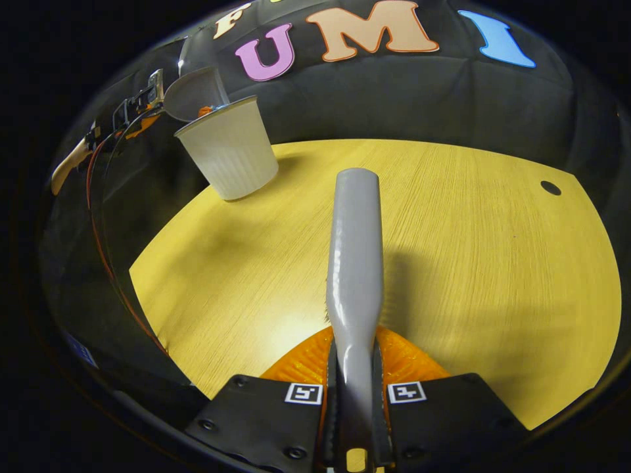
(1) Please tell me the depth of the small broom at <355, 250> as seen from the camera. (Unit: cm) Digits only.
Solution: 11.4
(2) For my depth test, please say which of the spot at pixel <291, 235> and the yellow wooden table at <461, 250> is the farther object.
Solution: spot at pixel <291, 235>
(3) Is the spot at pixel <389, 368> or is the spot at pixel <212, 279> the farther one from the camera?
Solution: spot at pixel <212, 279>
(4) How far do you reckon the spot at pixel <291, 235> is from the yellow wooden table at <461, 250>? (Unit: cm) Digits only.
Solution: 21.2
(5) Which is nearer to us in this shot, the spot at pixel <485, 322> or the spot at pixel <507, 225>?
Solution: spot at pixel <485, 322>
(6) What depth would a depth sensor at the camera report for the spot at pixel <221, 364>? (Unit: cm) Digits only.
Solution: 18.2
